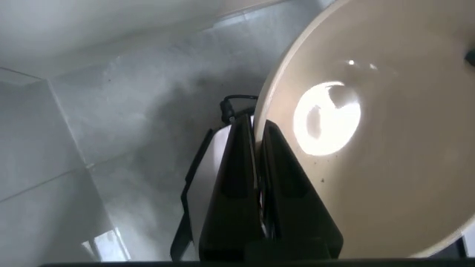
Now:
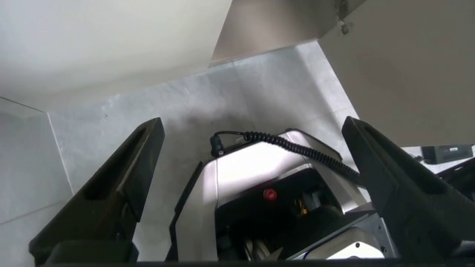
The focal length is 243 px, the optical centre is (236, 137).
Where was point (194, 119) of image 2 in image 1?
[202, 81]
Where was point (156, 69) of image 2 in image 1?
[156, 26]
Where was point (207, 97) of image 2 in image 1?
[216, 57]
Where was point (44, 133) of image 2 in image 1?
[47, 101]
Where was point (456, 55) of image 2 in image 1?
out of view
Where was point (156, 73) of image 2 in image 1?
[157, 31]
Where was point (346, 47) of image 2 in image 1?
out of view
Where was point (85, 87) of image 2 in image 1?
[78, 49]
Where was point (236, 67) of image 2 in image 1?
[247, 21]
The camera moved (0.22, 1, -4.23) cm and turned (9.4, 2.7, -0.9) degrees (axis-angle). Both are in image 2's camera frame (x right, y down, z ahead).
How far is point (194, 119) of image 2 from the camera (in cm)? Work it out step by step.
Same point in image 1: (202, 81)
Lens distortion: small
With the camera's turn undone = (202, 81) rotated by (-9.4, -2.7, 0.9) degrees = (192, 121)
Disparity in x = 192 - 194 = -2 px, too small to triangulate
Depth ≈ 73.4 cm
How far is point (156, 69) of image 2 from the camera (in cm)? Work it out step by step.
Same point in image 1: (156, 26)
Lens distortion: small
With the camera's turn undone = (156, 26) rotated by (-9.4, -2.7, 0.9) degrees = (150, 69)
Disparity in x = 150 - 156 = -6 px, too small to triangulate
Depth ≈ 47.2 cm
